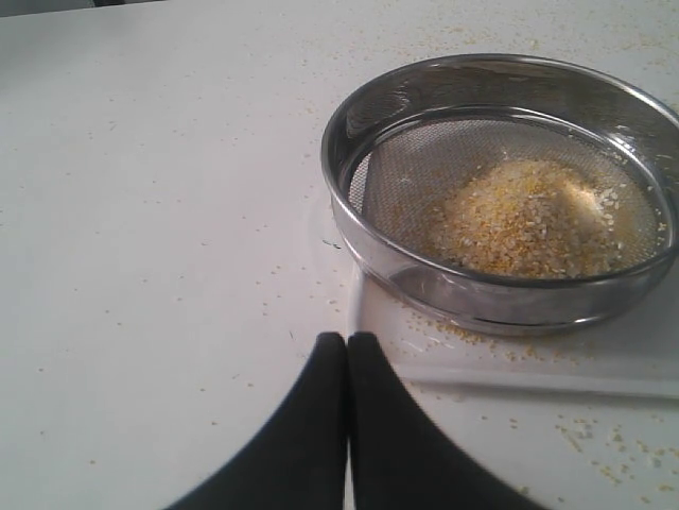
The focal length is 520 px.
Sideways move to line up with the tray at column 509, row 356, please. right by 0.083 metres
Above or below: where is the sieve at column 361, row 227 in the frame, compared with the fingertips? above
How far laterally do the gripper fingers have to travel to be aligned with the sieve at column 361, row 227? right by 0.010 metres
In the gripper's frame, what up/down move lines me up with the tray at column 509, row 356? down by 0.077 metres
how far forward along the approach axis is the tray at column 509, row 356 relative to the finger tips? 0.121 metres
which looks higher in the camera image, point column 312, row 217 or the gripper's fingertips point column 312, row 217
